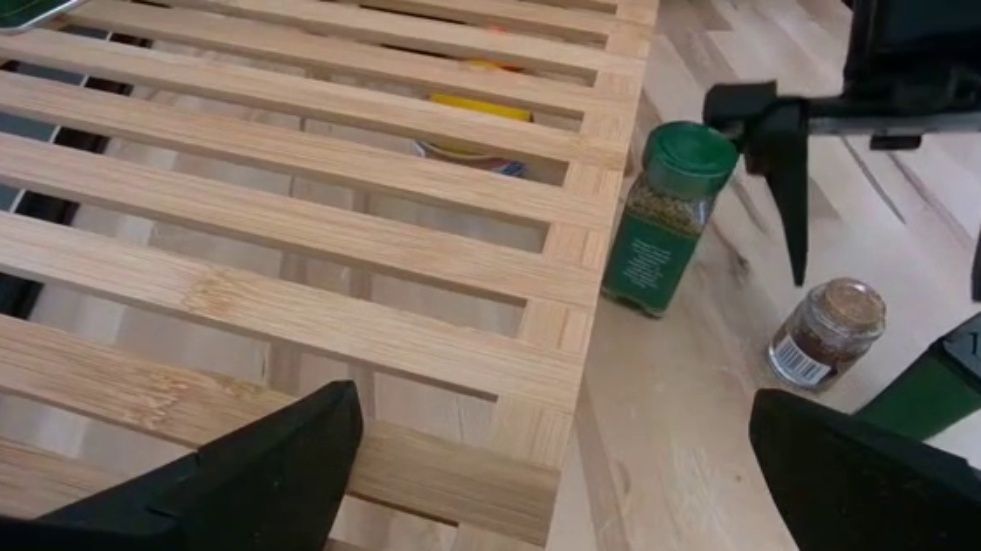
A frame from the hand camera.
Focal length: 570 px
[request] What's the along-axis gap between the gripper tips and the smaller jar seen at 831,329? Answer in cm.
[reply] 17.0
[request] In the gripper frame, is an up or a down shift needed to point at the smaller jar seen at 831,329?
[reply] down
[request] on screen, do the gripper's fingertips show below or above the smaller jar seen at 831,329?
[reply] Below
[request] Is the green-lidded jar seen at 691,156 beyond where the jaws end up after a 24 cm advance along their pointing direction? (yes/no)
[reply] No
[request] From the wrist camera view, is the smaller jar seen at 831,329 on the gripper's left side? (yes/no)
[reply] No
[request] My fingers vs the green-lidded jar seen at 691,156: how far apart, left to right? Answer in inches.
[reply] right: 3.4
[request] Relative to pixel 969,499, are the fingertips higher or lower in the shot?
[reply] Higher
